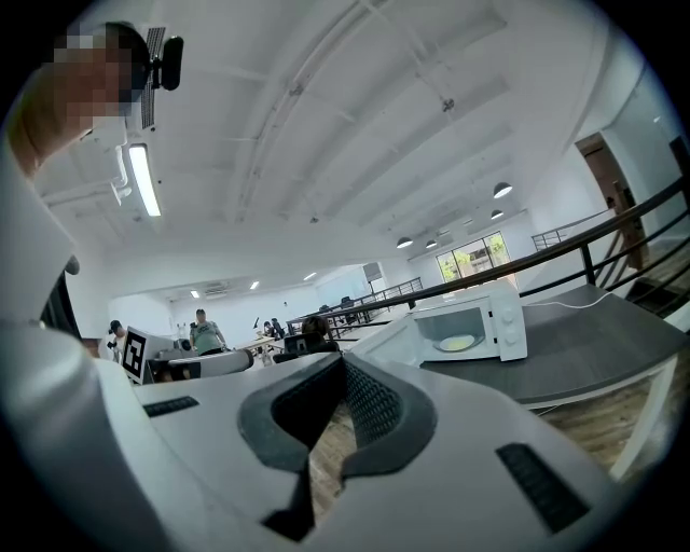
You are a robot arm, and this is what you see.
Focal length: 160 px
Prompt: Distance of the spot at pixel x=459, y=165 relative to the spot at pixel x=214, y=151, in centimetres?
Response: Best guess: 533.0 centimetres.

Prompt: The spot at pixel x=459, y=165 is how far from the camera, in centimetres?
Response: About 327.7 centimetres.

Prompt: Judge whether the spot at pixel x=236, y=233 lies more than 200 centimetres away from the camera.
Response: Yep

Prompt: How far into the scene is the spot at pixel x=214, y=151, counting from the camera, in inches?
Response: 65.3 inches from the camera.

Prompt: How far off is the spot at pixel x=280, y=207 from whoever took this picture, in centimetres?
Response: The spot at pixel x=280, y=207 sits about 363.8 centimetres away.

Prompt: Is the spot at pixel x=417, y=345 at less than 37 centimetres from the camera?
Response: Nope

